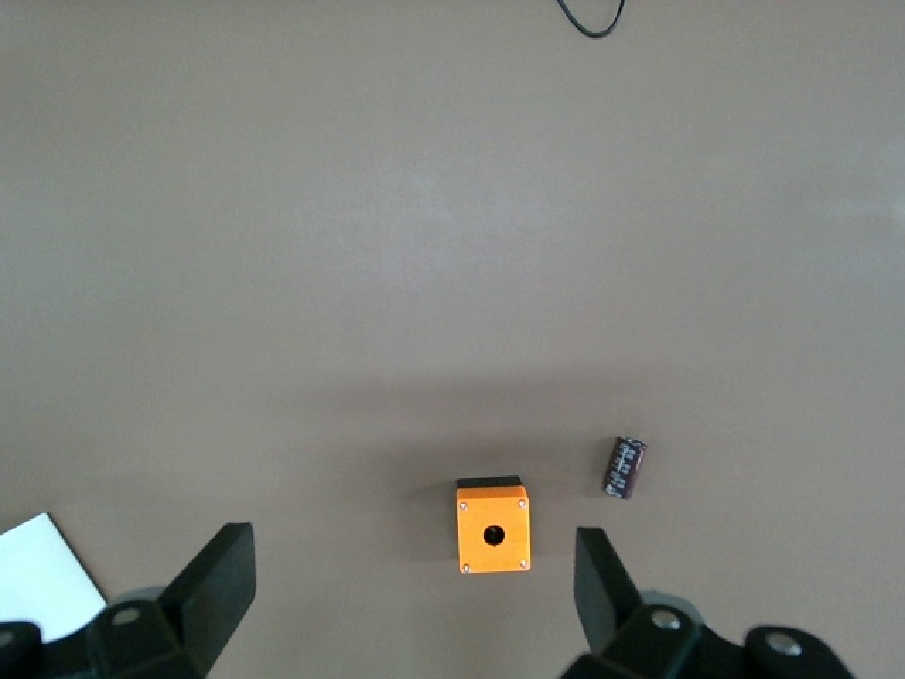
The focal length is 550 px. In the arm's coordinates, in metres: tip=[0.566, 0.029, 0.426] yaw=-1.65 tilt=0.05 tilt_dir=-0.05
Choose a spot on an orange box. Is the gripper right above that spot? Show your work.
Orange box: pixel (491, 502)
Going straight down, the gripper lands at: (443, 370)
Offset right in the picture ≈ 0.046 m
Offset up in the picture ≈ -0.128 m
Picture right, in the arm's axes = (cos(yaw), sin(yaw)) = (cos(-1.65), sin(-1.65)) = (-0.079, -0.997)
Picture up, in the arm's axes = (-sin(yaw), cos(yaw)) = (0.997, -0.079)
Move = offset right × picture right + offset up × picture up = 0.046 × (-0.079, -0.997) + (-0.128) × (0.997, -0.079) = (-0.131, -0.036) m
Goal = tip + move = (0.566, 0.029) + (-0.131, -0.036) = (0.435, -0.007) m
Distance to move = √((-0.131)² + (-0.036)²) = 0.136 m
Lined up (within 0.02 m)? 0.136 ≥ 0.02, so no
